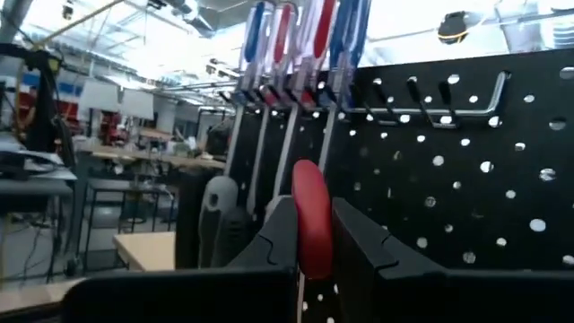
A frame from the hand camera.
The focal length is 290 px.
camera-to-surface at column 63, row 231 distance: 223.2 cm
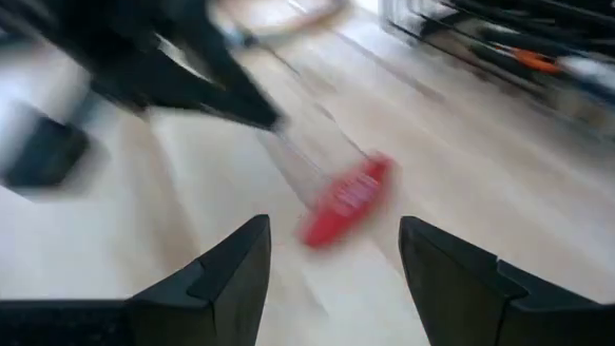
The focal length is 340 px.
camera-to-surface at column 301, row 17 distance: 43.1 cm
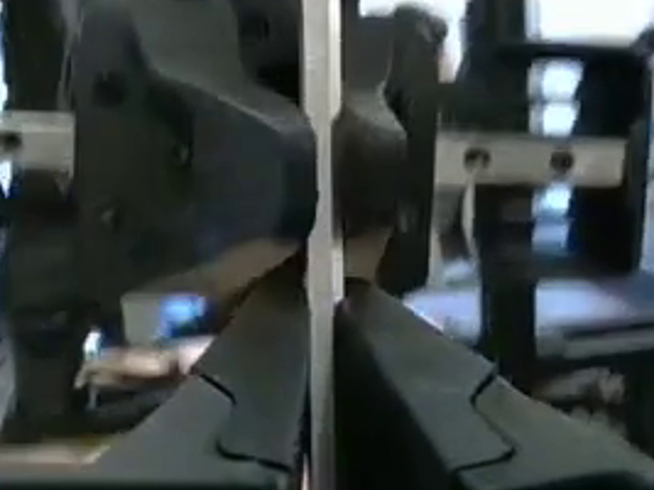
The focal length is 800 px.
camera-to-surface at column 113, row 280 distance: 14.8 cm
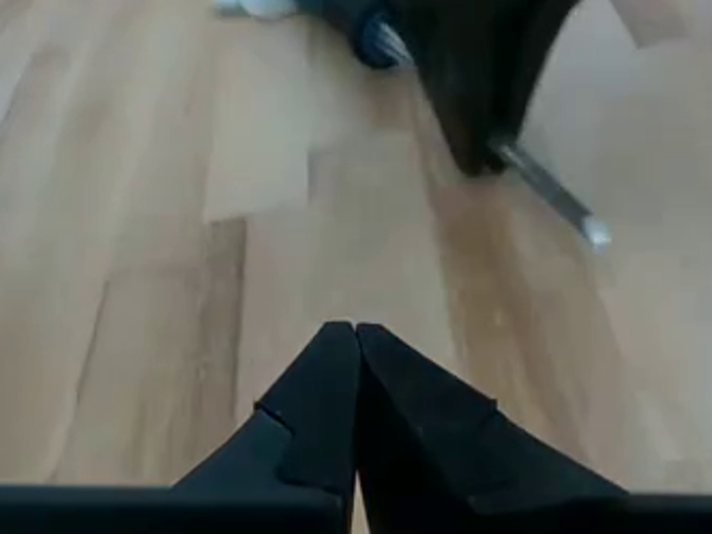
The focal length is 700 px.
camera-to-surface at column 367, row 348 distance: 9.4 cm
